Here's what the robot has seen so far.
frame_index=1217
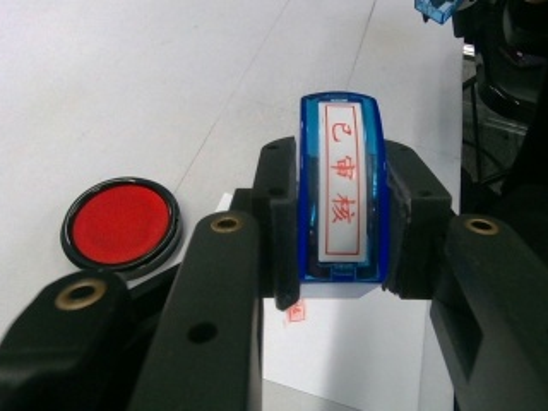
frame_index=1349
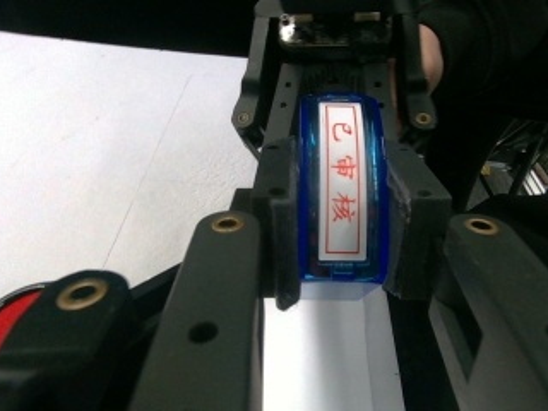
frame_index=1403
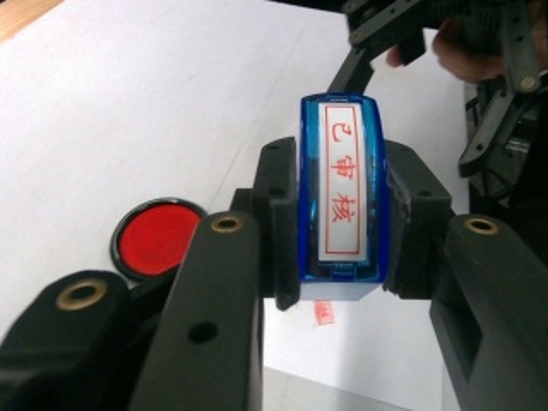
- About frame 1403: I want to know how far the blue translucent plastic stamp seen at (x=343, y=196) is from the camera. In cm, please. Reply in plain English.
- It's about 9.6 cm away.
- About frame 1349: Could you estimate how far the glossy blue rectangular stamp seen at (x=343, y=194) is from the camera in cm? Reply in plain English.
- Somewhere near 9.6 cm.
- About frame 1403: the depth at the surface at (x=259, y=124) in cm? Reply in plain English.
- The camera is 34.9 cm from the surface at (x=259, y=124).
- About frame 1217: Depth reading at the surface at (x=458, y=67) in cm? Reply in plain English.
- The camera is 35.8 cm from the surface at (x=458, y=67).
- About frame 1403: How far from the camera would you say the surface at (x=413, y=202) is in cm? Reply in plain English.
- 8.0 cm, roughly.
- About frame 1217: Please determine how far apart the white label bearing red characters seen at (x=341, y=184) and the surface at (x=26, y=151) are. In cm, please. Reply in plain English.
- Somewhere around 27.1 cm.
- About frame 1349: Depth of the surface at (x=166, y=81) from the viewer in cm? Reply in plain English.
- Around 44.4 cm.
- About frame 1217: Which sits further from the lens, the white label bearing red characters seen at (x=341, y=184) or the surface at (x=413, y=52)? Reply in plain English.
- I'd go with the surface at (x=413, y=52).
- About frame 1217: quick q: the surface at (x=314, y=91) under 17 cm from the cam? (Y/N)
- N
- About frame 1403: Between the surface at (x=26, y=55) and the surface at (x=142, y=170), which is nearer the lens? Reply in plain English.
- Looks like the surface at (x=142, y=170).
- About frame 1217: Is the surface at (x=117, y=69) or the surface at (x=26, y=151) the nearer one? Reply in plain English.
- It looks like the surface at (x=26, y=151) is nearer.
